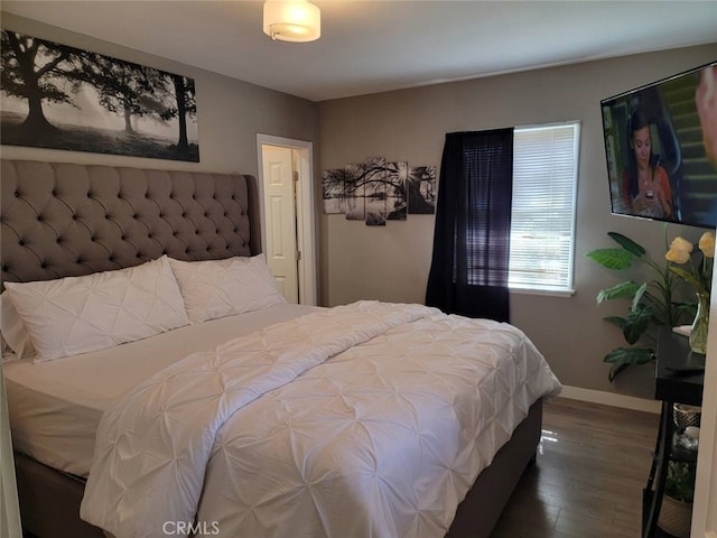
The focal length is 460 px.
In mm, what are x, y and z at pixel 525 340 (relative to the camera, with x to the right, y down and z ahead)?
(886, 376, 2445)

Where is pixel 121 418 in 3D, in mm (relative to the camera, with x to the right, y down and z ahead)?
(-794, 501, 1550)

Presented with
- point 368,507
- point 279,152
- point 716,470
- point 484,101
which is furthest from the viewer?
point 279,152

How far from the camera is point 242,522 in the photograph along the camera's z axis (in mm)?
1280

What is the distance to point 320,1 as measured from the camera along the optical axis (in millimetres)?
2182

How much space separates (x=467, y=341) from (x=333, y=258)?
2.41 m

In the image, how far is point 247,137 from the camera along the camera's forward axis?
11.8 ft

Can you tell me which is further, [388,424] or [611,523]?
[611,523]

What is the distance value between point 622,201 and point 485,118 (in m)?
1.39

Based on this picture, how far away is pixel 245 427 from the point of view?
139 centimetres

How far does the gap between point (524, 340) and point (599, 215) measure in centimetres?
138

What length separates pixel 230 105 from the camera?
3.45m

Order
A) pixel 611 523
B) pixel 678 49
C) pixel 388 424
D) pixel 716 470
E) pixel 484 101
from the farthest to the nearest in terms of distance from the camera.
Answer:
pixel 484 101
pixel 678 49
pixel 611 523
pixel 388 424
pixel 716 470

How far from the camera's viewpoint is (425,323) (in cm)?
253

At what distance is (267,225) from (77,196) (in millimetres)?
2167

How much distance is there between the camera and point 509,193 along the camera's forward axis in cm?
351

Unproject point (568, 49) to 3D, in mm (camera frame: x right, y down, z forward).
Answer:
(1337, -1394, 2943)

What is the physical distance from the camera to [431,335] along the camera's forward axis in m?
2.29

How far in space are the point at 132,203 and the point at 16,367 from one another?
1.12 meters

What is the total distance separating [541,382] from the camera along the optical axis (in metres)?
2.45

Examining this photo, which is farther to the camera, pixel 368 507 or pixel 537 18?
pixel 537 18

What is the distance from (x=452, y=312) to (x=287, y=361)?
2289 millimetres
